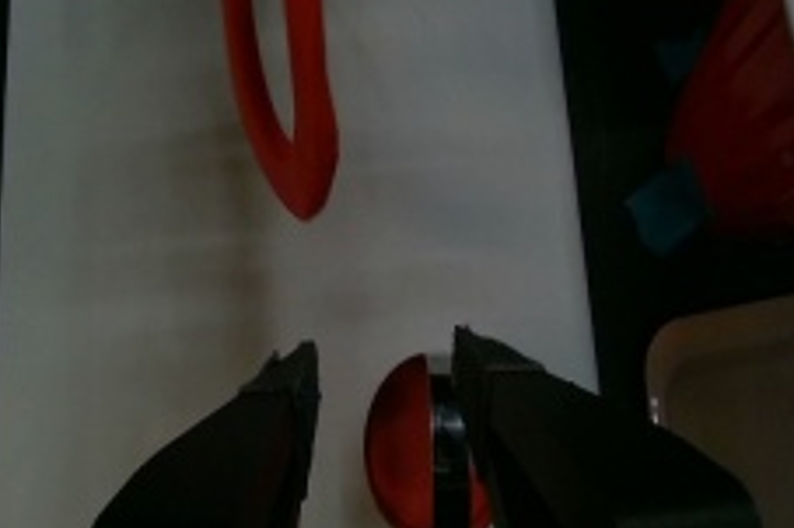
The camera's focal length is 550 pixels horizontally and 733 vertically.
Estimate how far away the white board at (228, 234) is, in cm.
24.0
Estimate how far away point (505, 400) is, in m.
0.107
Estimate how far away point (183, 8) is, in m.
0.250
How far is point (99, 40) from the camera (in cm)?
25.2
